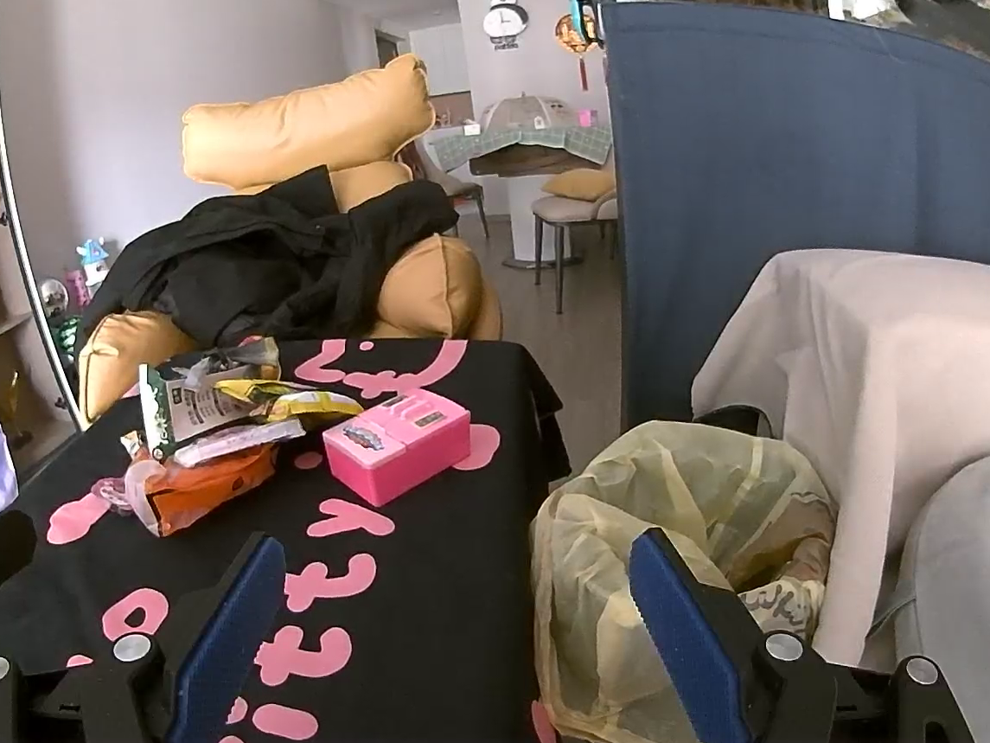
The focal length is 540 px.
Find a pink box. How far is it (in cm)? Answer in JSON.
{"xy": [396, 446], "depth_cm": 42.7}
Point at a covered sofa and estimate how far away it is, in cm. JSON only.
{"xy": [915, 373], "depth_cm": 26.6}
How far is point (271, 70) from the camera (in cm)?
318.8
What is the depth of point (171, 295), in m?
0.808
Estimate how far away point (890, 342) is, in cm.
26.6
